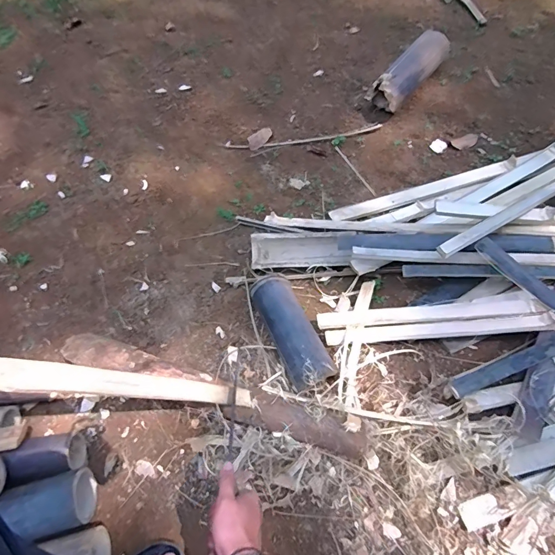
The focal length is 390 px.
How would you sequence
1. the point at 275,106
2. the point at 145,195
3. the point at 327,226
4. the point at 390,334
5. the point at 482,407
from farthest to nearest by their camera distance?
the point at 275,106 > the point at 145,195 > the point at 327,226 > the point at 390,334 > the point at 482,407

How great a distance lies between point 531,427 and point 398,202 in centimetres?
56.6

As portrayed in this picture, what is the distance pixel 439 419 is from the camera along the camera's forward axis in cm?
69.8

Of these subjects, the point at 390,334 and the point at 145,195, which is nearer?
the point at 390,334

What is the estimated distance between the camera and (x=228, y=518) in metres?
0.47

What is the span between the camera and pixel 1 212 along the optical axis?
103.5 centimetres

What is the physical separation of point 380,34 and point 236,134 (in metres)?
0.69

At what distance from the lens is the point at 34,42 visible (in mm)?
1417

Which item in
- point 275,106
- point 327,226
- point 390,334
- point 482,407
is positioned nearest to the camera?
point 482,407

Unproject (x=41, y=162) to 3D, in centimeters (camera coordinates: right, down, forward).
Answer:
(-69.0, -33.5, 113.5)

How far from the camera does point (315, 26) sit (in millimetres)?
1417

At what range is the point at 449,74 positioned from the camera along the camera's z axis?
124.6cm

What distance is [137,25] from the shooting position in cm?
146.4

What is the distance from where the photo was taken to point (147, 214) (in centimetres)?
101.6

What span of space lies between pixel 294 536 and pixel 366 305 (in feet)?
1.42

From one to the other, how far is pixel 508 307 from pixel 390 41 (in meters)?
1.09

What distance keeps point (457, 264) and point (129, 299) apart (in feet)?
2.33

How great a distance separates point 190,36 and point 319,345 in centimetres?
131.8

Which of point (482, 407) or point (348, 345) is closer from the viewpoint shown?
point (482, 407)

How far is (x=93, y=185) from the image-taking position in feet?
3.52

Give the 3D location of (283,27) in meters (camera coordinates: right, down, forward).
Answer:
(0.020, -0.920, 1.432)

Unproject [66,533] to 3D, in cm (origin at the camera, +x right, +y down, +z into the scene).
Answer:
(-31.8, 38.6, 58.6)

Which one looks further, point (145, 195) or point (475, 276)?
point (145, 195)
